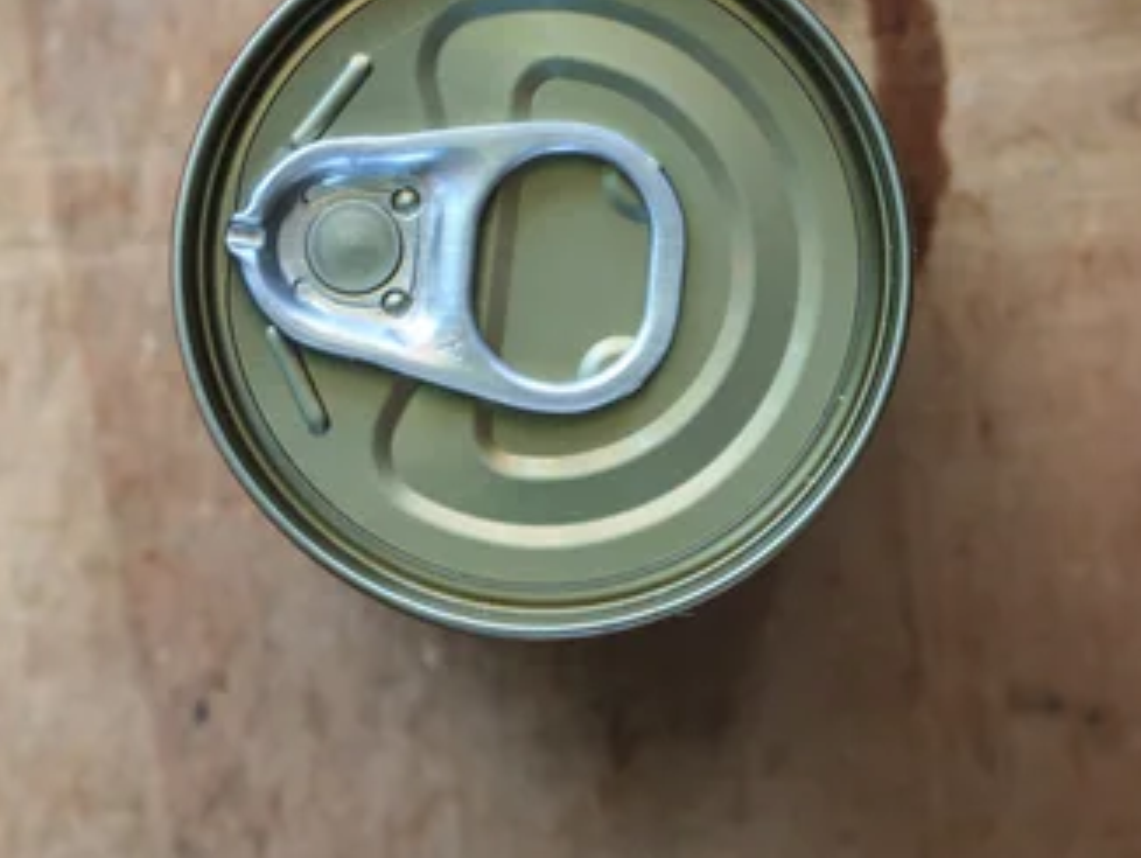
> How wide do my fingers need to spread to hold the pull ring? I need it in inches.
0.8
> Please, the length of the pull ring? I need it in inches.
1.4
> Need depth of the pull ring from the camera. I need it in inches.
10.5
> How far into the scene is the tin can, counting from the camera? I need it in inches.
10.6
